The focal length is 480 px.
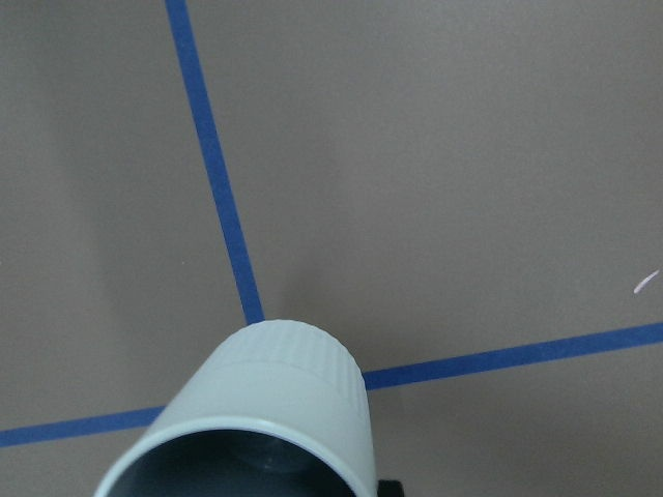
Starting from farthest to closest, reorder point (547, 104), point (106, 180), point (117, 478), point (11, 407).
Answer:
point (11, 407) → point (106, 180) → point (547, 104) → point (117, 478)

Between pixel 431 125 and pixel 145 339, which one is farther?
pixel 145 339

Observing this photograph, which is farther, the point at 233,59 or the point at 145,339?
the point at 145,339

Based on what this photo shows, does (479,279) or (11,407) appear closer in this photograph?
(479,279)

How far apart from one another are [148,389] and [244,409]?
158 millimetres

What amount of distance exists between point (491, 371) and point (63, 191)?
23.7 centimetres

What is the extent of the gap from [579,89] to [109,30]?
225 mm

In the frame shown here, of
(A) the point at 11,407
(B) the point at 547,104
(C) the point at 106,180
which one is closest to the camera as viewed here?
(B) the point at 547,104

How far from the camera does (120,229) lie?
0.247 m

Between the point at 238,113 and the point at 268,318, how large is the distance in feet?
0.340

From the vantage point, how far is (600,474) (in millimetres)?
242

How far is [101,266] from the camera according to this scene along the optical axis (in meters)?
0.251

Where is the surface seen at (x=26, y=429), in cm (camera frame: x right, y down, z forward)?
(-17.2, 10.3, 26.8)

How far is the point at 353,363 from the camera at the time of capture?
0.183 metres

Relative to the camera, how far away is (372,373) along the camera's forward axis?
245mm

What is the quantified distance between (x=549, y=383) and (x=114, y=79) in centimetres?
26.3

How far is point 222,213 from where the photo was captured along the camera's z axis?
24.1 cm

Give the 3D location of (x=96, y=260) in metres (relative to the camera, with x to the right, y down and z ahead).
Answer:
(-0.123, 0.007, 0.251)

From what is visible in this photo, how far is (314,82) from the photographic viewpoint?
0.229 meters

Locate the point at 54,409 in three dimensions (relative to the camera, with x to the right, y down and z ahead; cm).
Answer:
(-15.4, 9.0, 26.5)

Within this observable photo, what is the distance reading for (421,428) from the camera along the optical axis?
247mm

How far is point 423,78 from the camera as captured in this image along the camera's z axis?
0.735ft

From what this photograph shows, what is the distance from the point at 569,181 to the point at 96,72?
0.235 metres
